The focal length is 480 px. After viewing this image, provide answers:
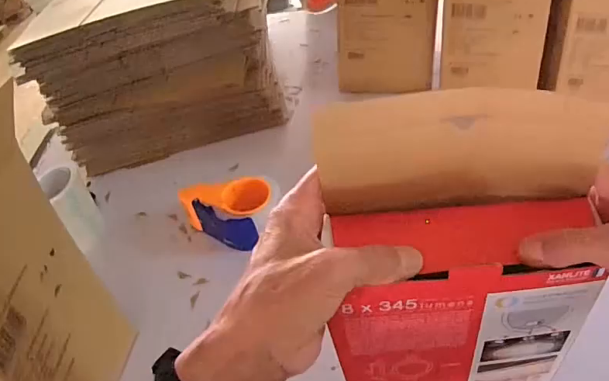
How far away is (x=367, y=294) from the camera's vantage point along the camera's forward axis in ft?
0.890

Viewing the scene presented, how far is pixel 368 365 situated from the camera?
0.339m

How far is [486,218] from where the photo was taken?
289 mm

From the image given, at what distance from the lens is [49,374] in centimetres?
45.2

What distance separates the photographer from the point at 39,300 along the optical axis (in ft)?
1.492

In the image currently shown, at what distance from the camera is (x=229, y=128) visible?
91.7 cm

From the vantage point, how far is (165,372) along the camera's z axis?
0.259 meters

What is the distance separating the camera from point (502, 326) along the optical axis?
0.951 feet

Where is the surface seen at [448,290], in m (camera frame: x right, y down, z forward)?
(0.083, 0.059, 0.266)

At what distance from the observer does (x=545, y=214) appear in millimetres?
279
